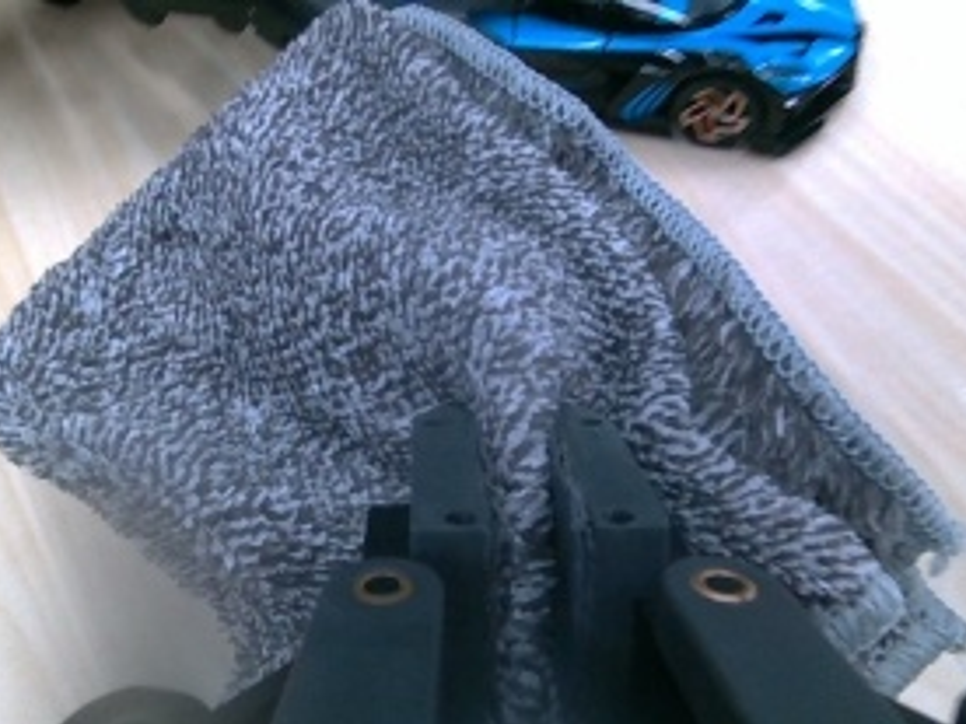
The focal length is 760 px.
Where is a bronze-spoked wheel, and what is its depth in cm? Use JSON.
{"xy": [715, 103], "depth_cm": 19.2}
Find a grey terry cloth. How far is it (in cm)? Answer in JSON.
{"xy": [334, 271], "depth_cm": 11.8}
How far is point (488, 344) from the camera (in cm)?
10.6
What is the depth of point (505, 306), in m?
0.108
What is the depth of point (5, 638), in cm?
16.7
